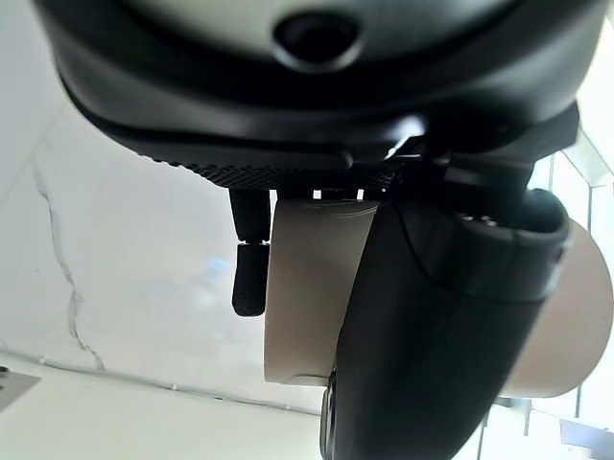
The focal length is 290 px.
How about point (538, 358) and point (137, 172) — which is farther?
point (137, 172)

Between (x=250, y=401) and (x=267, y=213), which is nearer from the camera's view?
(x=267, y=213)

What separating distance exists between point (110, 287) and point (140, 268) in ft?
0.187

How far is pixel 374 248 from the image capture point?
0.064 metres

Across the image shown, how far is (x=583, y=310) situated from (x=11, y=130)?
2.533 ft

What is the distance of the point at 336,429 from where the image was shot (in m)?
0.082

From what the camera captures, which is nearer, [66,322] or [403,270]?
[403,270]

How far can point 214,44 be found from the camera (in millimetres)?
42

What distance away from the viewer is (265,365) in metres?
0.098

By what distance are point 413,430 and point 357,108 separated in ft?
0.214

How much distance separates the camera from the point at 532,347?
3.78 inches

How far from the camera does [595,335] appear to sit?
0.093 metres

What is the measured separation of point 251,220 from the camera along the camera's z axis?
140 mm

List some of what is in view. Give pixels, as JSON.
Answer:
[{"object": "cup", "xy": [310, 287]}]

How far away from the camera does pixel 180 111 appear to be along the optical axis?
0.048 m

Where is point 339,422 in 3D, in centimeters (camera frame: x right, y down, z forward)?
(0.5, 5.0, 7.9)

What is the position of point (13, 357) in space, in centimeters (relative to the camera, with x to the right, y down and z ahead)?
(-48.7, 18.8, 45.0)

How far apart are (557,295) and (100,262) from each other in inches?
25.53
